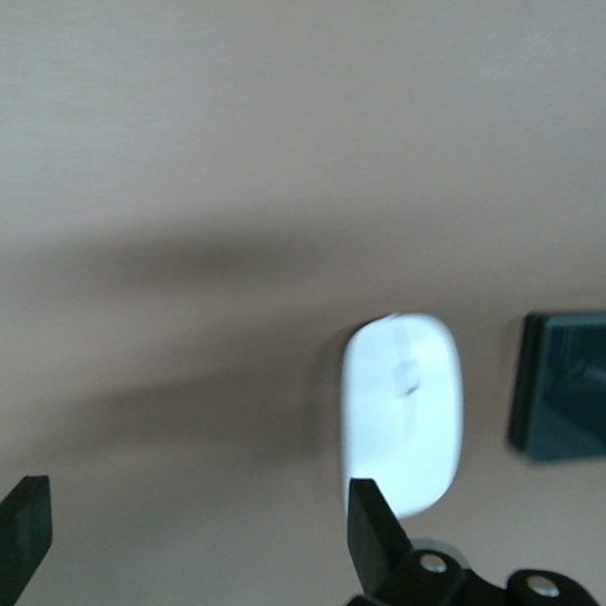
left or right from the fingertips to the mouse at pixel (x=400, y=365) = right
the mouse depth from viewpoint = 9.9 inches
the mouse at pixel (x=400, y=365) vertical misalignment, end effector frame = up: 0.8 inches
